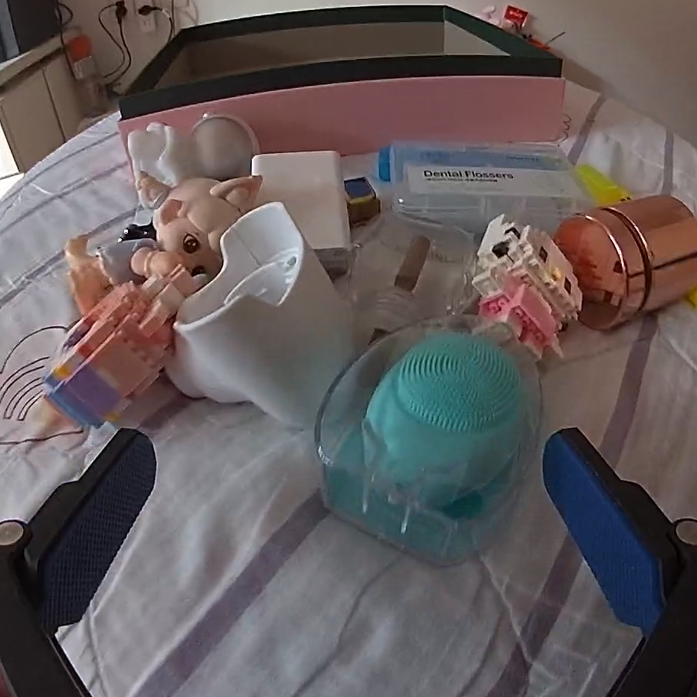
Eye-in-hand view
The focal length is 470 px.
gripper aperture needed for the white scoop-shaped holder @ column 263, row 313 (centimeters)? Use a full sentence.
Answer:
Measured across, the white scoop-shaped holder @ column 263, row 313 comes to 5.0 cm.
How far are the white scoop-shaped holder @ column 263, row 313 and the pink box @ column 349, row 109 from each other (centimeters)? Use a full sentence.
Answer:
distance from the white scoop-shaped holder @ column 263, row 313 to the pink box @ column 349, row 109 is roughly 18.5 cm
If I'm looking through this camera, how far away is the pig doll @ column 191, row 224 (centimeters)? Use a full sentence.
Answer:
Looking through the camera, the pig doll @ column 191, row 224 is about 16.9 cm away.
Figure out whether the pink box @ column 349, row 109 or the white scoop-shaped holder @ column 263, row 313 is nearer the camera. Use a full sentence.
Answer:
Of the two, the white scoop-shaped holder @ column 263, row 313 and the pink box @ column 349, row 109, the one nearest the camera is the white scoop-shaped holder.
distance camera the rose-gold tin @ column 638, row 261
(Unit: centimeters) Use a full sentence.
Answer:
Along the camera's viewing axis, the rose-gold tin @ column 638, row 261 is 14.9 cm out.
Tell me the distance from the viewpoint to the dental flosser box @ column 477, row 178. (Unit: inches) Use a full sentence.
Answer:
The camera is separated from the dental flosser box @ column 477, row 178 by 7.7 in.
